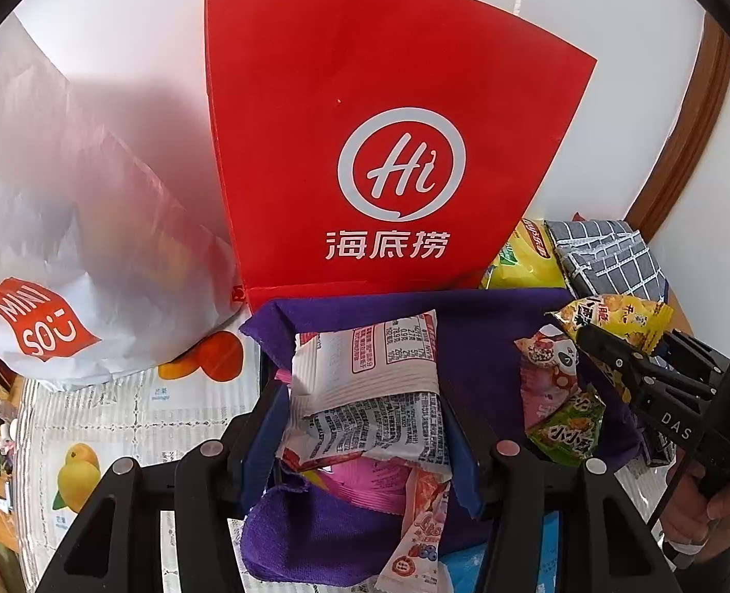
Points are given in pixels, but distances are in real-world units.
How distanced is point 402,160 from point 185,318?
0.20 m

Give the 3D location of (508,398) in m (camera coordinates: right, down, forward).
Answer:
(0.130, 0.091, 0.255)

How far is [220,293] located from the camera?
0.26 metres

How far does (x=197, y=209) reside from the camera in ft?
0.87

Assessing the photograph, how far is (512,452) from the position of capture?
68 mm

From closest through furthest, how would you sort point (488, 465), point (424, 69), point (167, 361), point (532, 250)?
point (488, 465) < point (424, 69) < point (167, 361) < point (532, 250)

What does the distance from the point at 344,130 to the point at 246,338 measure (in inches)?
7.70

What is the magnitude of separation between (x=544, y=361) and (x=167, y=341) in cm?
30.4

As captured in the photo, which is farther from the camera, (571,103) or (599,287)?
(599,287)

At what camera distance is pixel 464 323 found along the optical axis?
0.30 m

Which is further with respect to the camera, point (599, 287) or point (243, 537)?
point (599, 287)

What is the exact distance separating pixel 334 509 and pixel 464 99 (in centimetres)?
27.2

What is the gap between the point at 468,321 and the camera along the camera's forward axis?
0.978ft

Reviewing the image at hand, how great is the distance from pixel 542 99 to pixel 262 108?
0.17m

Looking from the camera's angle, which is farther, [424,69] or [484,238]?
[484,238]

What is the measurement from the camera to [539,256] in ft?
1.12

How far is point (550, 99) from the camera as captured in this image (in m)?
0.15

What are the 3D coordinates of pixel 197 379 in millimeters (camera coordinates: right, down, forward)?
(-140, 69, 233)

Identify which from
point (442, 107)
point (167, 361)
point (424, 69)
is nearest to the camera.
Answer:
point (424, 69)

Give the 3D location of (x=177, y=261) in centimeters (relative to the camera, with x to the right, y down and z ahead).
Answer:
(-13.5, -2.6, 19.8)

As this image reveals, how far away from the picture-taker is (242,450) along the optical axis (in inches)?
2.75

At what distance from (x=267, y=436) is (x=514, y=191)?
0.23 meters

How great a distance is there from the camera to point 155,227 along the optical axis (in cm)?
17.6
